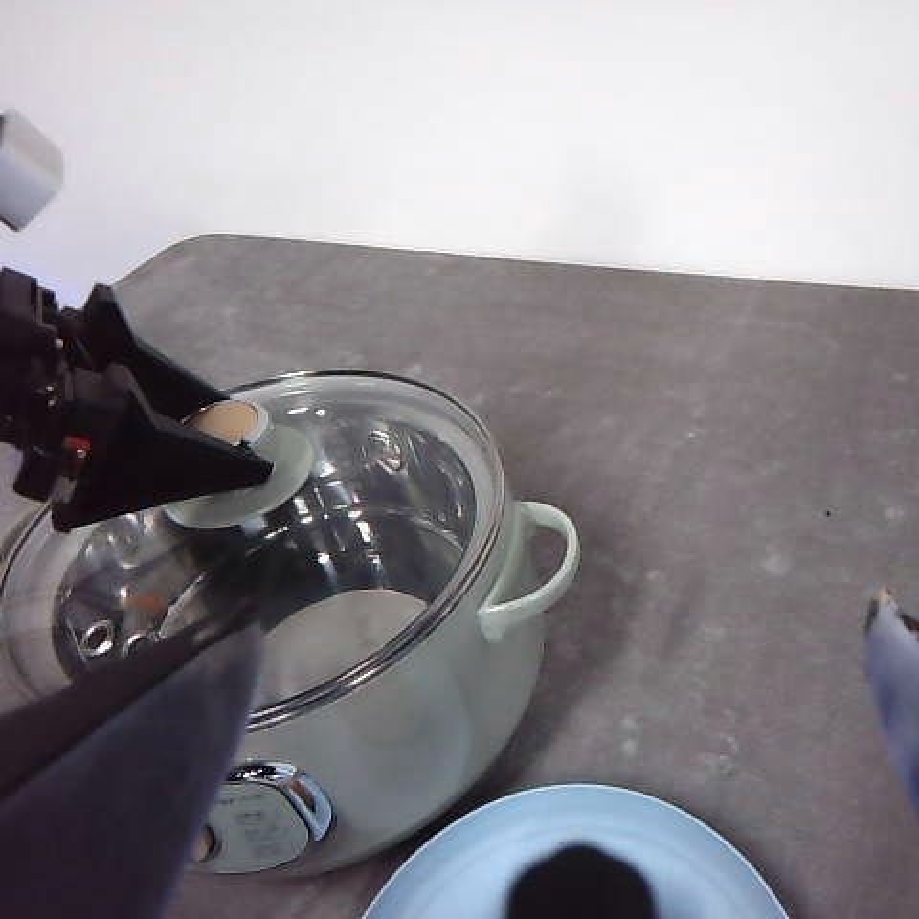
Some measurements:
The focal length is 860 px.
Quick check: fingertips to the plate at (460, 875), along the approach axis, how far? Tell me briefly.
Answer:
0.190 meters ahead.
The gripper must shift which way to line up with the plate, left or right? Tell me briefly.
Answer:
Should be left.
need the TCP aimed at the plate, camera frame up or down? Tell me briefly.
Answer:
Should be down.
